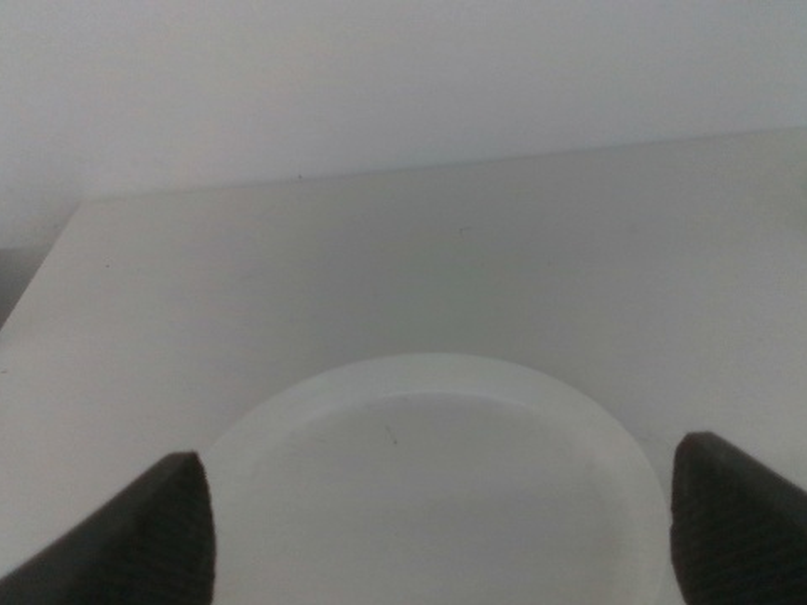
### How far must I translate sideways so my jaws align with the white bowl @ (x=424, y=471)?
Left 0.3 cm.

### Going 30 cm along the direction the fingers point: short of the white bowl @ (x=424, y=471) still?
No.

